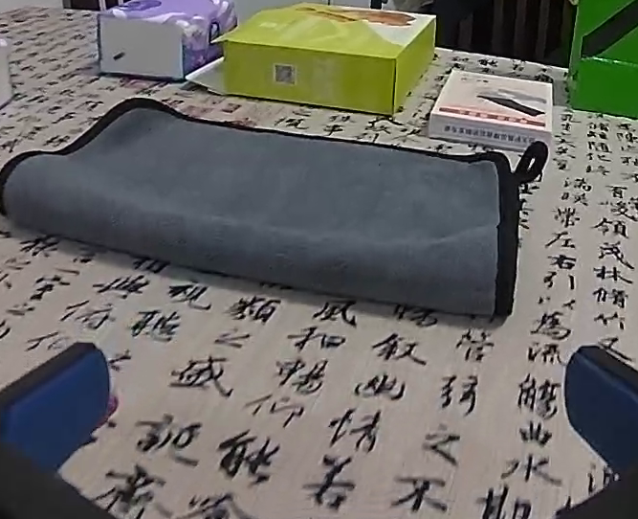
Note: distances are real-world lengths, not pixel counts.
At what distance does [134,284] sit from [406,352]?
0.455ft

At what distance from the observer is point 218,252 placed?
0.353 m

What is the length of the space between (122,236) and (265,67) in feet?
0.911

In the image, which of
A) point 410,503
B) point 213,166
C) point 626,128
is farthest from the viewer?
point 626,128

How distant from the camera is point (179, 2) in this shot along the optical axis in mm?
666

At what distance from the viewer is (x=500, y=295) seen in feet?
1.063

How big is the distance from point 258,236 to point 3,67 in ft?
1.202

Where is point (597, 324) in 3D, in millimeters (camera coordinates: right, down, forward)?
(136, 34, 331)

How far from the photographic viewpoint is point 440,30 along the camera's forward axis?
1438mm

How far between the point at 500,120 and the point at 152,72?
0.330 meters

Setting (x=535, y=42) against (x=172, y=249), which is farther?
(x=535, y=42)

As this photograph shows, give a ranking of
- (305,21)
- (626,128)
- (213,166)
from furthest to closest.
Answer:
(305,21) → (626,128) → (213,166)

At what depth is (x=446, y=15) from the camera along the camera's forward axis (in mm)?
1417

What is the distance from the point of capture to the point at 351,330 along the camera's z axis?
325 millimetres

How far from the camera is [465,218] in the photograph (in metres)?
0.385

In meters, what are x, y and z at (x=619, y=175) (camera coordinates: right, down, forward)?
(0.223, -0.059, 0.493)

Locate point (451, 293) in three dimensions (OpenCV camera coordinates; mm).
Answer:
(61, 16, 326)

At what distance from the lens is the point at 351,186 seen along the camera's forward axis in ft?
1.404

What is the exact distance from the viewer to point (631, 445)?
10.3cm

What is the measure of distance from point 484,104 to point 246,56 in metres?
0.207

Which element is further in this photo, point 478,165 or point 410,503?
point 478,165

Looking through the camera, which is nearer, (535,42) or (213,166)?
(213,166)

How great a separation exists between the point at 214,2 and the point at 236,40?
13.0cm
